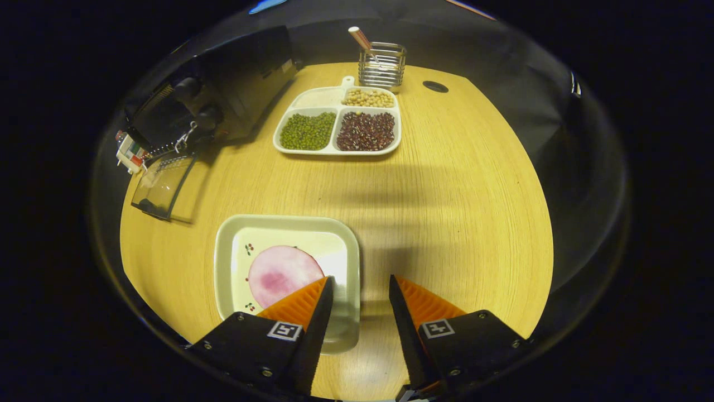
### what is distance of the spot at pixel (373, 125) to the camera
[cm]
It's about 19.9 centimeters away.

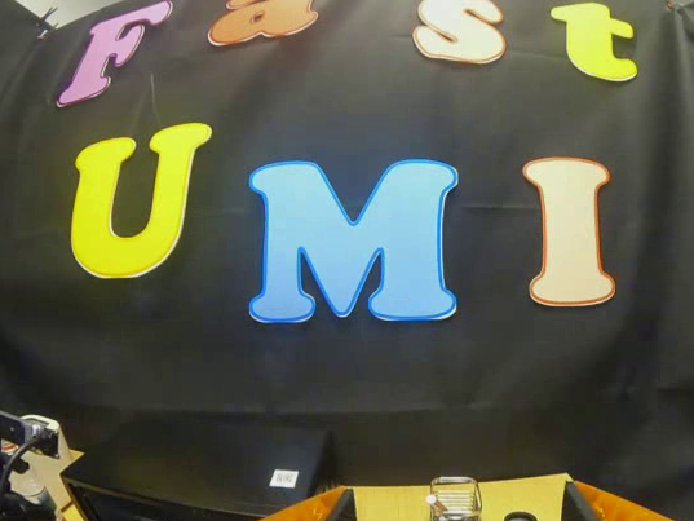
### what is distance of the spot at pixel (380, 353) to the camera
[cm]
It's about 69.2 centimeters away.

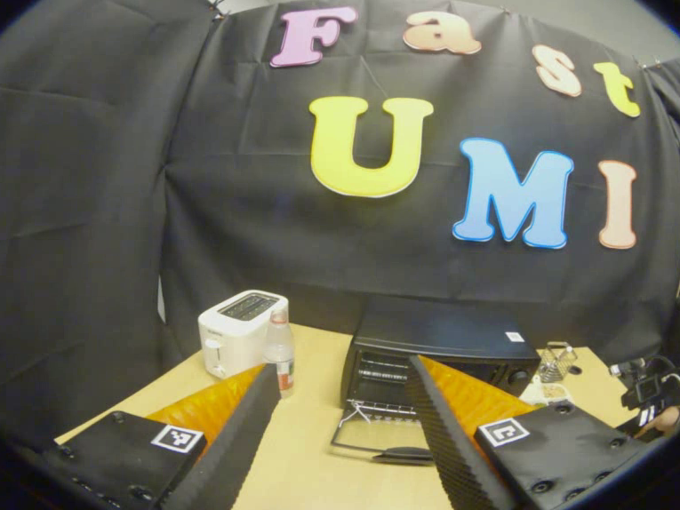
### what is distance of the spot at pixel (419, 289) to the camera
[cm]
It's about 75.7 centimeters away.

